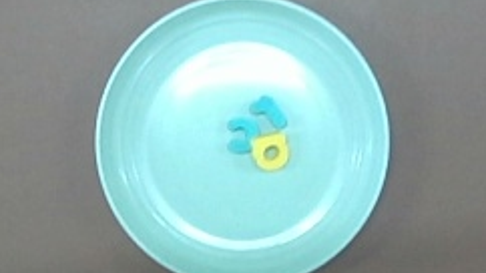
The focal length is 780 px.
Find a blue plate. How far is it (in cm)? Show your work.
Pixel: (241, 115)
Edge pixels: (139, 245), (346, 38)
Size in pixels = sqrt((346 - 139)^2 + (245 - 38)^2) = 293 px
Real size: about 19.7 cm
Depth = focal length * real size / size in pixels = 780 * 19.7 / 293 = 52.4 cm
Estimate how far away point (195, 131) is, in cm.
54.3
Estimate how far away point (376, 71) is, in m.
0.537
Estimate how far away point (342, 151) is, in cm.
53.5
